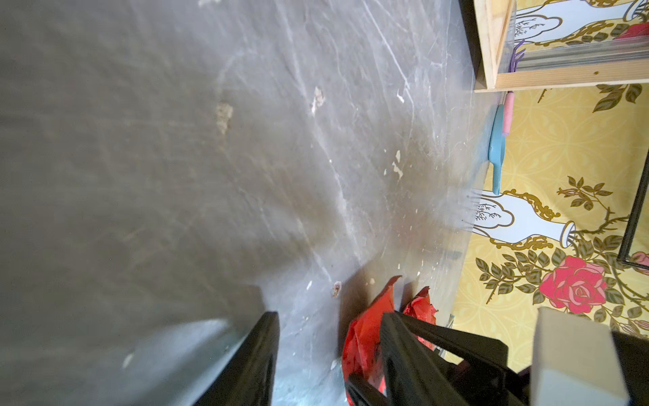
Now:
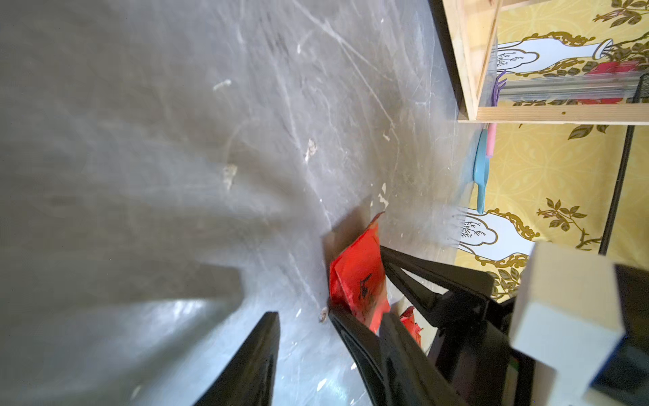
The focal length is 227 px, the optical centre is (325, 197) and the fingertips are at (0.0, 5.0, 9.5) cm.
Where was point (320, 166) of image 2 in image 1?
[329, 121]
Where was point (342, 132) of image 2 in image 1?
[352, 84]
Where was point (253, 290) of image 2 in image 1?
[257, 255]
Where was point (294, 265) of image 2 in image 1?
[303, 232]
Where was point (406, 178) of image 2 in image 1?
[421, 148]
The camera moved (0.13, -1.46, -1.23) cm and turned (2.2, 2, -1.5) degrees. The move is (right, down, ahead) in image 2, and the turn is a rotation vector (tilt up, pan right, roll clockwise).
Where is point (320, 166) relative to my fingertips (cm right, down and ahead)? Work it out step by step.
In image 1: (329, 121)
Lens distortion: small
Without the rotation = (329, 121) rotated by (-2.2, -2, 1.5) degrees = (323, 131)
Parallax in y = 131 - 166 = -35 px
Pixels from centre = 131 - 197 = -66 px
Depth = (focal length * move down - pixels from centre * move ahead) / parallax = (227 * (-1.46) - (-66) * (-1.23)) / (-35) = (-331.42 - 81.18) / (-35) = -412.6 / (-35) = 11.8 cm
Right of the camera = (x - centre x) * depth / focal length = (320 - 325) * 11.8 / 227 = -0.3 cm
Down from the camera = (y - centre y) * depth / focal length = (166 - 197) * 11.8 / 227 = -1.6 cm
From the fingertips = (right, down, depth) - fingertips = (-0.3, -1.6, 11.8) - (0.0, 5.0, 9.5) = (-0.3, -6.6, 2.3) cm
Would closing now pinch that exact spot? no
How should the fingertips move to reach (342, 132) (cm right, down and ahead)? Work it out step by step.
In image 1: (352, 84)
Lens distortion: small
Without the rotation = (352, 84) rotated by (-2.2, -2, 1.5) degrees = (346, 96)
Parallax in y = 96 - 132 = -36 px
Pixels from centre = 96 - 197 = -101 px
Depth = (focal length * move down - pixels from centre * move ahead) / parallax = (227 * (-1.46) - (-101) * (-1.23)) / (-36) = (-331.42 - 124.23) / (-36) = -455.65 / (-36) = 12.7 cm
Right of the camera ~ 0.9 cm
Down from the camera ~ -3.4 cm
From the fingertips = (right, down, depth) - fingertips = (0.9, -3.4, 12.7) - (0.0, 5.0, 9.5) = (0.9, -8.4, 3.2) cm
Would closing now pinch that exact spot? no
